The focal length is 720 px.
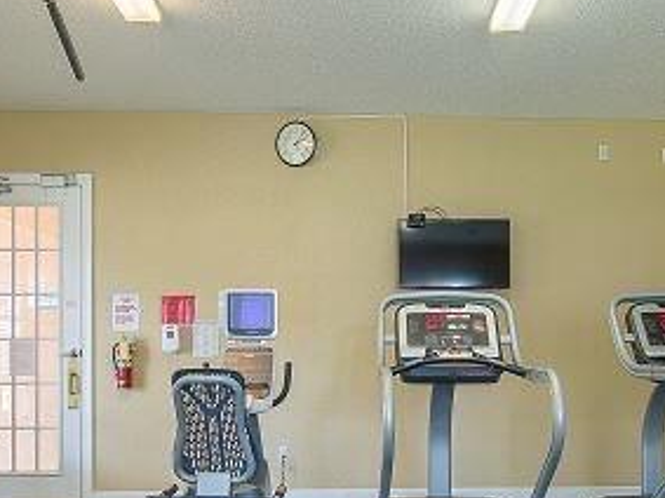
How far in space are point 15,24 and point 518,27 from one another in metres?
2.72

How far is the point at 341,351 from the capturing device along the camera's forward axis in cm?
541

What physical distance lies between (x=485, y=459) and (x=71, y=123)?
3.98 meters

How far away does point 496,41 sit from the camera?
14.0ft

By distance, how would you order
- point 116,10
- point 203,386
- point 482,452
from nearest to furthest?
1. point 203,386
2. point 116,10
3. point 482,452

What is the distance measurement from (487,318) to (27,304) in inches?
135

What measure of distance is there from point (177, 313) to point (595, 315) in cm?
317

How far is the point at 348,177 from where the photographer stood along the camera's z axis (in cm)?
558

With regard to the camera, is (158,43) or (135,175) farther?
(135,175)

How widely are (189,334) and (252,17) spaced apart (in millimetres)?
2370

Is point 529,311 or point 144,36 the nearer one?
point 144,36

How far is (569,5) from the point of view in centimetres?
383

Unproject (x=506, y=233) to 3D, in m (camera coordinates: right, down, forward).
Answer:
(1.30, -0.10, 5.35)

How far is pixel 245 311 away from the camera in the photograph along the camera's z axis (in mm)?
5450

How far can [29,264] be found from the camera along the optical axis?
18.3 ft

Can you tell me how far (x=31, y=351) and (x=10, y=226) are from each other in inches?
36.7

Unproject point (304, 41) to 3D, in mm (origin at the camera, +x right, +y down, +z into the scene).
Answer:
(-144, -1160, 4375)

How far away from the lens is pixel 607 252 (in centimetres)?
549

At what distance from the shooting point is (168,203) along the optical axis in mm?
5592

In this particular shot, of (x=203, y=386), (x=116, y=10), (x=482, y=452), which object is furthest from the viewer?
(x=482, y=452)

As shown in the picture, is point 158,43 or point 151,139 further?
point 151,139

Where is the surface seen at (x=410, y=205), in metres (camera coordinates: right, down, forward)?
(0.60, -0.30, 5.54)

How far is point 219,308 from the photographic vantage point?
5.47m
